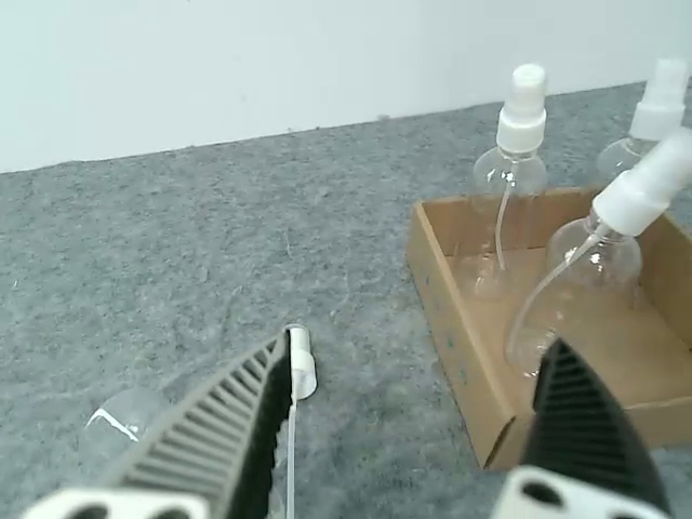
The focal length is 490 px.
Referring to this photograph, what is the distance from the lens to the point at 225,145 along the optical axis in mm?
492

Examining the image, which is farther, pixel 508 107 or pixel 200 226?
pixel 200 226

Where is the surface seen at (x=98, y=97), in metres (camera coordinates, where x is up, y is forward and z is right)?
(0.149, 0.440, -0.221)

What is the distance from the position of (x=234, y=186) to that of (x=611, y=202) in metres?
0.318

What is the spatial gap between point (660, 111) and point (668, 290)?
0.115m

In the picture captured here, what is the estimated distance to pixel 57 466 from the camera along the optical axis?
0.244 metres

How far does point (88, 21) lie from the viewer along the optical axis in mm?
397

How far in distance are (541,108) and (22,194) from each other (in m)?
0.428

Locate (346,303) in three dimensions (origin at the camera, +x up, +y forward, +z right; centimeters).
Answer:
(-2.7, 32.4, 0.1)

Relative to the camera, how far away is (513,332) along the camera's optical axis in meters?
0.298

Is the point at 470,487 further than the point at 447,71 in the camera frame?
No

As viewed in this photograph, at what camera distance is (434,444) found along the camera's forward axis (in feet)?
0.819

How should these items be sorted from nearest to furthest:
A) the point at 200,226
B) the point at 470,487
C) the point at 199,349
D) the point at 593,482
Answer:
the point at 593,482
the point at 470,487
the point at 199,349
the point at 200,226

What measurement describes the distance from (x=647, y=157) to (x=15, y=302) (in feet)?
1.231

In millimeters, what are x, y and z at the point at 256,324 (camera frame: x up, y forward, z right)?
(-39, 311, -56)

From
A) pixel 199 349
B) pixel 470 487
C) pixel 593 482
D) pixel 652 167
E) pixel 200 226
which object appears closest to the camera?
pixel 593 482

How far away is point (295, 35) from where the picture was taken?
45.0 cm

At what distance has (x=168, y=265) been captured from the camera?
35.8 cm

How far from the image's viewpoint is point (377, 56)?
48.6 cm

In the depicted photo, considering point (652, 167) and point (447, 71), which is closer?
point (652, 167)

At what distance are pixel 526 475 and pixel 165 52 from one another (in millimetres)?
455

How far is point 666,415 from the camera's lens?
0.735 feet

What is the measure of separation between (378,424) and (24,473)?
179 mm
